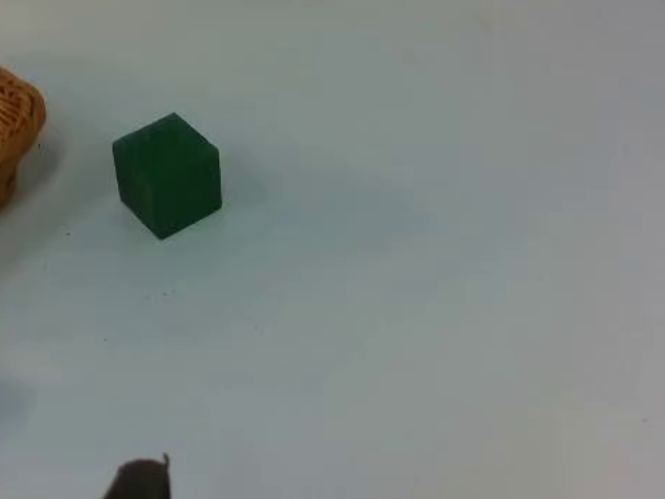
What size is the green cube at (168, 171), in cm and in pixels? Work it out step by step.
Actual span: about 6.5 cm
Edge pixels: (146, 127), (193, 222)
Span in the image = sqrt((193 - 146)^2 + (222 - 127)^2) = 106 px
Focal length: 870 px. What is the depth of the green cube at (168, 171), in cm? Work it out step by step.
Depth = focal length * actual span / span in the image = 870 * 6.5 / 106 = 53.3 cm
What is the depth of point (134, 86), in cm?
65.4
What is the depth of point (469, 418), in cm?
44.9
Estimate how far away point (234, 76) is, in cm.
65.5
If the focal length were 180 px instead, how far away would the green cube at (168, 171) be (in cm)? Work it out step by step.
Depth = focal length * actual span / span in the image = 180 * 6.5 / 106 = 11.0 cm
